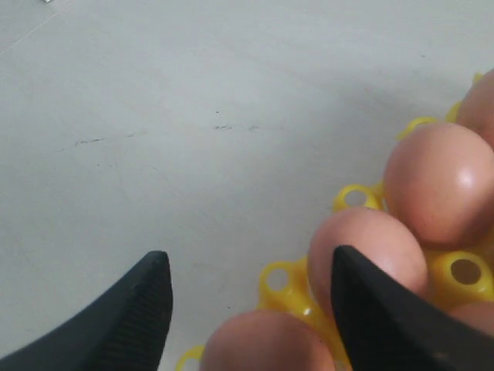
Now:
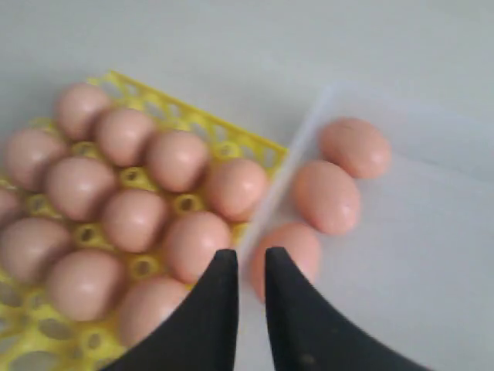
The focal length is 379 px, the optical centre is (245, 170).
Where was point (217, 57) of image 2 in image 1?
out of view
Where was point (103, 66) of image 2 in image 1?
[455, 69]
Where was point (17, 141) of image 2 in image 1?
[449, 138]
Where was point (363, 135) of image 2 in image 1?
out of view
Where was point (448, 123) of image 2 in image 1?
out of view
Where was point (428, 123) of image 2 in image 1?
out of view
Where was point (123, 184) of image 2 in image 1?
out of view
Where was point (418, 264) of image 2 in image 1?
out of view
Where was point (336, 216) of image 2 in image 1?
out of view
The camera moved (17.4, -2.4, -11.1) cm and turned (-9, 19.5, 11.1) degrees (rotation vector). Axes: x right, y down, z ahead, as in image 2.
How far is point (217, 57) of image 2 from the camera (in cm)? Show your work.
Match in image 1: out of view, so can't triangulate
Depth by eye ≈ 37.9 cm
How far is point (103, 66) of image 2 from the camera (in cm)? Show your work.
Match in image 1: (455, 69)
Lens distortion: small
With the camera's turn undone = (455, 69) rotated by (9, -19.5, -11.1) degrees = (289, -8)
Parallax in x = 289 - 103 = 186 px
Pixels from centre = 289 - 245 = 44 px
Depth = (focal length * move right - pixels from centre * move ahead) / parallax = (379 * 17.4 - 44 * (-11.1)) / 186 = (6594.6 - (-488.4)) / 186 = 7083 / 186 = 38.1 cm
